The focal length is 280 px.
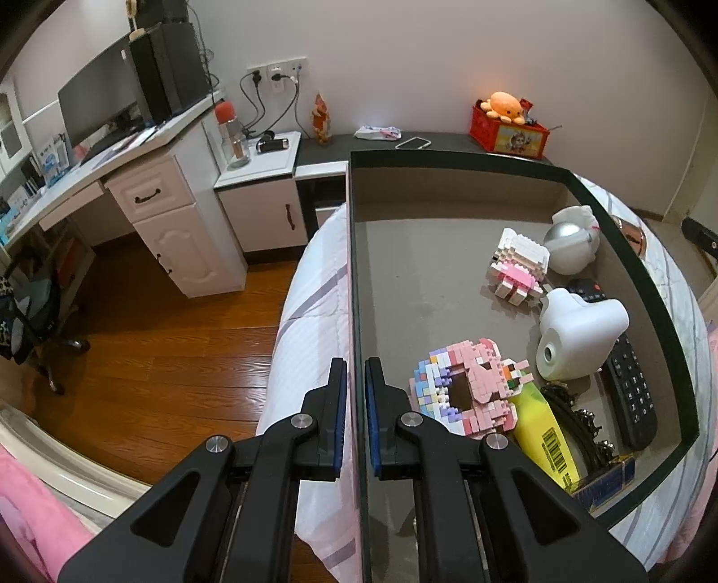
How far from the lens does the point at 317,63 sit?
79.9 centimetres

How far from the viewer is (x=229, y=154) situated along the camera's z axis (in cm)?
84.7

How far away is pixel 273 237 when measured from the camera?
106.5 cm

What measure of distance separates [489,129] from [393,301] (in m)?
1.132

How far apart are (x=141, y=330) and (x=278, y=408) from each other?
128.4 cm

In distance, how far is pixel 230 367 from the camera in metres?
0.907

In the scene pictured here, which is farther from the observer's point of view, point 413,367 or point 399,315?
point 399,315

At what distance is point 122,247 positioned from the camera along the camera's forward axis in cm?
140.5

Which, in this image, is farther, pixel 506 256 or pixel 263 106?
pixel 263 106

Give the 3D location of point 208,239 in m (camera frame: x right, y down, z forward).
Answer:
(-0.494, -0.192, 0.848)

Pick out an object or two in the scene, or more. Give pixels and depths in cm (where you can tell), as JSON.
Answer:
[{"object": "yellow bottle", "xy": [543, 426], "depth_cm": 10.7}, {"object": "phone", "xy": [413, 142], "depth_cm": 97.8}, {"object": "remote", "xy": [628, 390]}, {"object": "wooden floor", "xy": [157, 350], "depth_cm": 95.3}, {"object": "grey open box", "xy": [355, 278]}, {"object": "orange plush", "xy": [504, 105], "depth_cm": 77.8}]

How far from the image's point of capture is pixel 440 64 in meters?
0.804

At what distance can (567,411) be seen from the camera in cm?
11.2

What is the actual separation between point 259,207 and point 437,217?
860mm

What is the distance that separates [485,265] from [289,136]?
110.2cm

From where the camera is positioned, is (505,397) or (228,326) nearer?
(505,397)

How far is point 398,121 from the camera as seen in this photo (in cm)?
103.7

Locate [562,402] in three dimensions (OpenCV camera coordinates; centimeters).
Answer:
(12.1, 6.2, 11.6)
